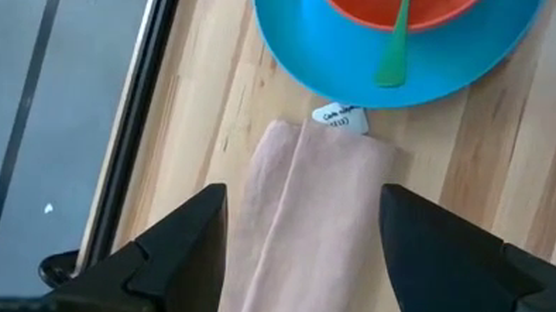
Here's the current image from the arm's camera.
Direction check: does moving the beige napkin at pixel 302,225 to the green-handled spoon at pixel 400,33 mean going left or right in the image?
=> right
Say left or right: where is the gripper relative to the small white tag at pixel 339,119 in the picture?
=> left
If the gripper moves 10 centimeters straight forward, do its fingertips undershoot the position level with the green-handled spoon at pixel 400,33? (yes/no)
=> yes
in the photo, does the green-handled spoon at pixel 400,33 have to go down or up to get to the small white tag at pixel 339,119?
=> down
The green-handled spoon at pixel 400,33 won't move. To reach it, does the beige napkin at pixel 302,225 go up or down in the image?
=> up
